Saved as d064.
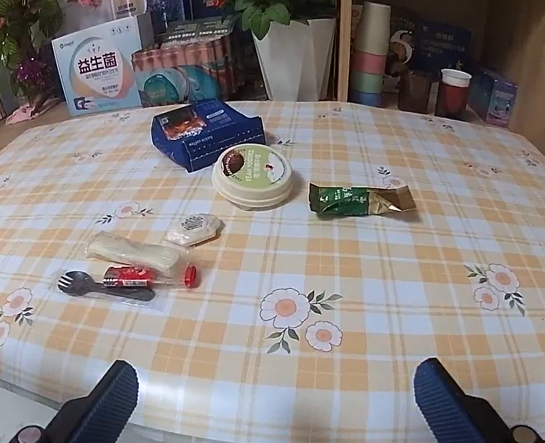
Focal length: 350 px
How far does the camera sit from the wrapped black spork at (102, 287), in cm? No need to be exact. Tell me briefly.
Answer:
I'd say 28 cm.
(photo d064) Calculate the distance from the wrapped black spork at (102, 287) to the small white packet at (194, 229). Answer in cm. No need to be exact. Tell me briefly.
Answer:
That's roughly 10 cm.
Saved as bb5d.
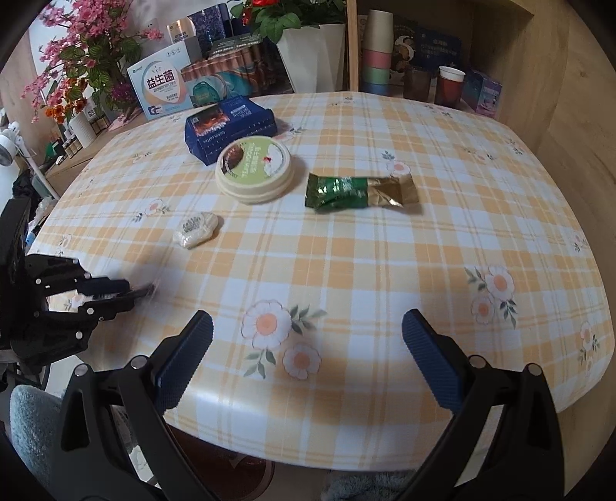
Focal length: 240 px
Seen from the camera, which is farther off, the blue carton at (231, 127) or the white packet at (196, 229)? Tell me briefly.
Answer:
the blue carton
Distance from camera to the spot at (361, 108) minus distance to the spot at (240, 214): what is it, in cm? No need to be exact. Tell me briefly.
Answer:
The spot at (361, 108) is 14 cm farther back.
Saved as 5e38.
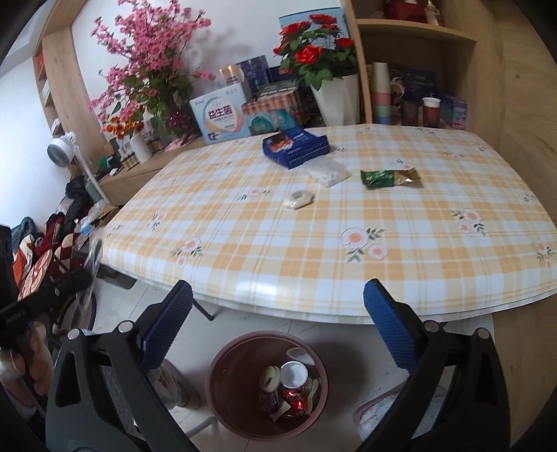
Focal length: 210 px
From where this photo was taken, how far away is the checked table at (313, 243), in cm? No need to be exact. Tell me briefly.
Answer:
Close to 29 cm.
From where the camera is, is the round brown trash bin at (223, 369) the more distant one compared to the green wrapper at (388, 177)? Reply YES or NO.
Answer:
YES
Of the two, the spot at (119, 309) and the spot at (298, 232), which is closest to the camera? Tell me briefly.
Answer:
Going with the spot at (298, 232).
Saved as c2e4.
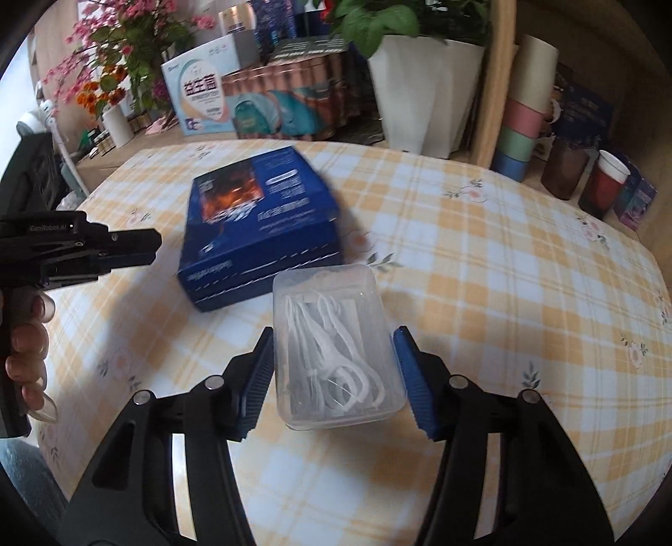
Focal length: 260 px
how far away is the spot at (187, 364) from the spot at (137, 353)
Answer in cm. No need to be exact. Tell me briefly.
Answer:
Roughly 6 cm.
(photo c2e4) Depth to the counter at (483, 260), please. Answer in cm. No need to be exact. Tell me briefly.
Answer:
About 20 cm from the camera.
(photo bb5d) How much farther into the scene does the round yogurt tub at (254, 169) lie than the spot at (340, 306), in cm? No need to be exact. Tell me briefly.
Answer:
The gap is 6 cm.
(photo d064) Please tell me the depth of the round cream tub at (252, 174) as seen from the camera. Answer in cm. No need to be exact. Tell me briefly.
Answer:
Around 36 cm.
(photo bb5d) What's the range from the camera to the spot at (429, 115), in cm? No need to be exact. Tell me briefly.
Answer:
Estimated at 37 cm.
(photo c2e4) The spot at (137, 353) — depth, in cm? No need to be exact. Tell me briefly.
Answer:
Around 16 cm.
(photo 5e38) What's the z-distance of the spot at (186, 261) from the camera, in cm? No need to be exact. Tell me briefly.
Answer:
32 cm or so.
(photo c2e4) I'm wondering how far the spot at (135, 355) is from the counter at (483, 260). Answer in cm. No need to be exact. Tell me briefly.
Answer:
I'd say 30 cm.
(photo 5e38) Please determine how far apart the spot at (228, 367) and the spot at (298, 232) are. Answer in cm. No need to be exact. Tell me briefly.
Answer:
Around 38 cm, point to point.
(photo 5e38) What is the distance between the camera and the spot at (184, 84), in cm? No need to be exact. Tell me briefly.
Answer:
92 cm, roughly.
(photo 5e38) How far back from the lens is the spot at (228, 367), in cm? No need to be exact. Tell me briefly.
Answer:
Depth: 42 cm.
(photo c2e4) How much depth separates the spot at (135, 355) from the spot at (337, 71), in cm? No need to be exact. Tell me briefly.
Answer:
About 17 cm further away.
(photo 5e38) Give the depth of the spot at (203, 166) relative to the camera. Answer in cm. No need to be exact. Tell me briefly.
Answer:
About 63 cm.
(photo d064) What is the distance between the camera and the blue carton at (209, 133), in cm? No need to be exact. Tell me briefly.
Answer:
The blue carton at (209, 133) sits about 43 cm away.
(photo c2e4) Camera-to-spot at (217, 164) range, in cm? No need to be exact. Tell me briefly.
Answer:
Its depth is about 34 cm.
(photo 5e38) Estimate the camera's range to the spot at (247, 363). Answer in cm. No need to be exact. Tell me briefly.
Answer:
That's 48 cm.
